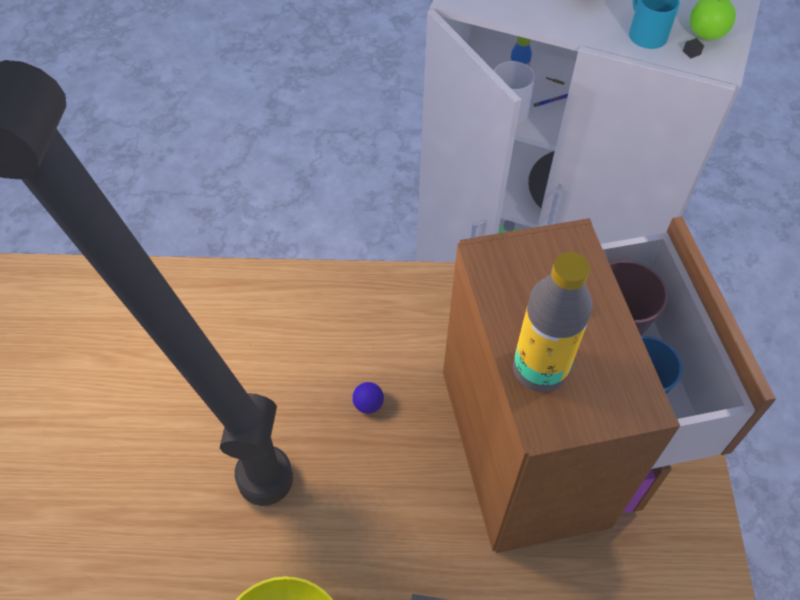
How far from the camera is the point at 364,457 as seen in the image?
111.7 centimetres

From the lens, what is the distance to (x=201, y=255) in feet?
7.666

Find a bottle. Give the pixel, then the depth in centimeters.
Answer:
[554, 324], 73.6 centimeters

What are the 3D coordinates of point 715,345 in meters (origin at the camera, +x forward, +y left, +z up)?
(0.910, -0.338, -0.049)

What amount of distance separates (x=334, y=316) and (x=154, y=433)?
0.298 m

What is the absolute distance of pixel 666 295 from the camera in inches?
37.97

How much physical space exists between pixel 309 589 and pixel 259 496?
0.132 metres

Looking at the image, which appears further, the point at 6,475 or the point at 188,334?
the point at 6,475

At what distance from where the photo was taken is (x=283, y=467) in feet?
3.512

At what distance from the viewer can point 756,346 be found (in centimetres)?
219.6

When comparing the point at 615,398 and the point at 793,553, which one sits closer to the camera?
the point at 615,398

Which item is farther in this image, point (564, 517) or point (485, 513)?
point (485, 513)

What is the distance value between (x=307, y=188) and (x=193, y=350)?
1718mm

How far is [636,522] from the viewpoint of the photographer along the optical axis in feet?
3.518

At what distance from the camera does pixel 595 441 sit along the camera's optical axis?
2.651ft

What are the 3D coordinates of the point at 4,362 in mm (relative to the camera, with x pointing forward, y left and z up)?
(1189, 554, -88)

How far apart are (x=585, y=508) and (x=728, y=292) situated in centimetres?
149.9

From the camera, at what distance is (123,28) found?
2856 mm
